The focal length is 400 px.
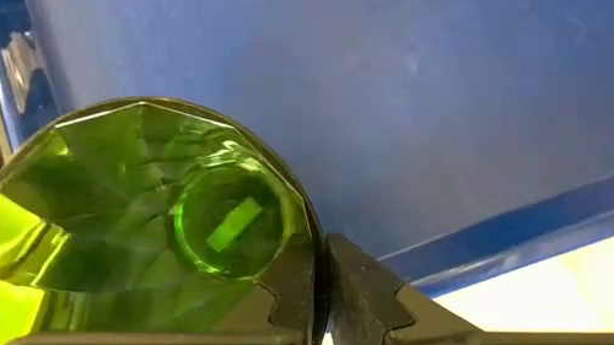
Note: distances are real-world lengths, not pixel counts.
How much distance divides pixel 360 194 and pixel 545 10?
0.405 ft

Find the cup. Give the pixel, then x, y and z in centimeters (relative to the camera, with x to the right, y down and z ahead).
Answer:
(141,224), at (-5.6, 1.7, 13.1)

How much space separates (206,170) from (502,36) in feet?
0.516

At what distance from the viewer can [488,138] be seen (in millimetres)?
193

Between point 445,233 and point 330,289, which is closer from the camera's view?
point 330,289

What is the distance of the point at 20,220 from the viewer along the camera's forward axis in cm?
11.1

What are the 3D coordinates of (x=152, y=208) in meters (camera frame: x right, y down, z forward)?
(-0.052, 0.012, 0.131)

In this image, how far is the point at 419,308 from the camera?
0.066 m

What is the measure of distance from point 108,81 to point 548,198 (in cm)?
24.0

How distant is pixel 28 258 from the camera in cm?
11.2

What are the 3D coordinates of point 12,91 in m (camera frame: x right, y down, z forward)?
(-0.175, -0.048, 0.227)

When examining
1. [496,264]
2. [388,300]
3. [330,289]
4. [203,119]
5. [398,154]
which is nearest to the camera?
[388,300]

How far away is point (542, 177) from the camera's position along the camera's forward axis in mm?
187

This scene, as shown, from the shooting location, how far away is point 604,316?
0.180 metres

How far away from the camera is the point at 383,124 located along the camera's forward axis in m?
0.202

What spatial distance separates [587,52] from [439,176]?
87mm

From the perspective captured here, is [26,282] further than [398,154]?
No

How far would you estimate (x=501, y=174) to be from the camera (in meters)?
0.190
